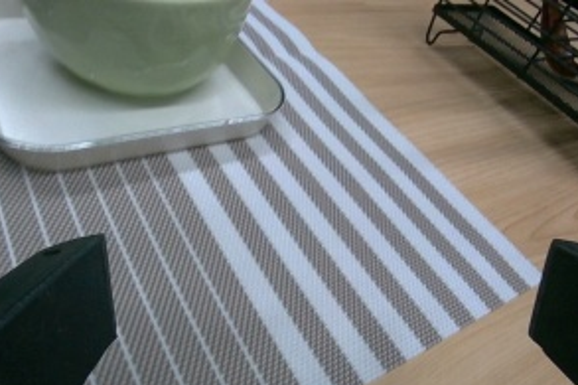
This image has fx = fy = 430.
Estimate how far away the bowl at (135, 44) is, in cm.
20.7
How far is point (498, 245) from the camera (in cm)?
23.1
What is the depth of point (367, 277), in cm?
19.6
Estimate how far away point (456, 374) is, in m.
0.17
